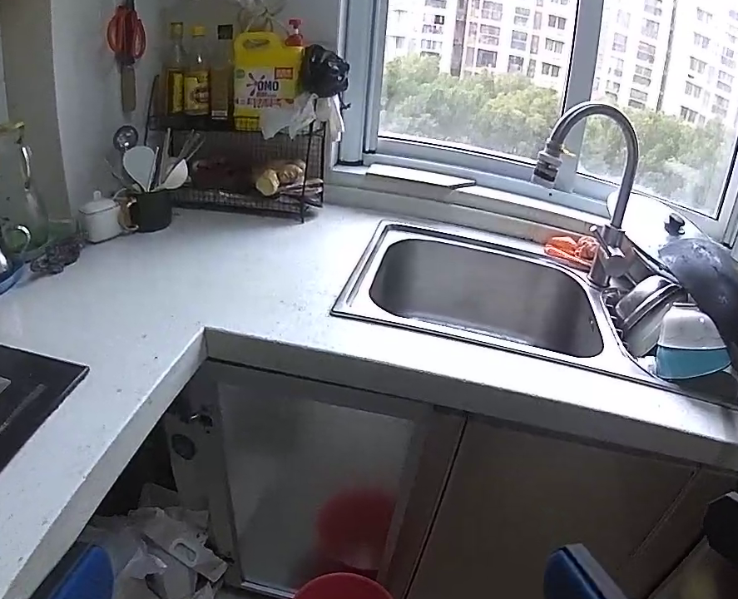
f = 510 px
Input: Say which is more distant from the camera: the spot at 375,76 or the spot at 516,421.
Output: the spot at 375,76
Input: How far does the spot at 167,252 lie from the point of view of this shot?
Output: 86.3 centimeters
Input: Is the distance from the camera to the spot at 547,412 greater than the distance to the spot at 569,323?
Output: nope
